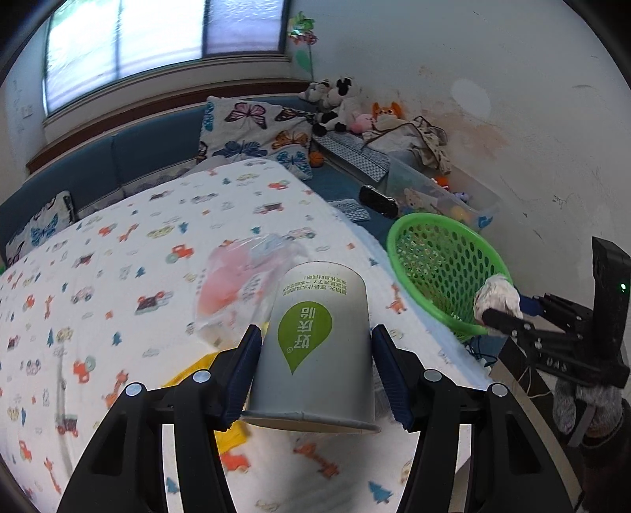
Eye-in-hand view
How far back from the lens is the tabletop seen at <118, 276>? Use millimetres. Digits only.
280
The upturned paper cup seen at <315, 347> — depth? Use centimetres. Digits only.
9.1
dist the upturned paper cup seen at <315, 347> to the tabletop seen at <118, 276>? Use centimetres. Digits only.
35.4
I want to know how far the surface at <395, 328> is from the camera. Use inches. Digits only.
11.0
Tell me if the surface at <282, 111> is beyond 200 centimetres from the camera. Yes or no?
no
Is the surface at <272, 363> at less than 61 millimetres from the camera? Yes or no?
no
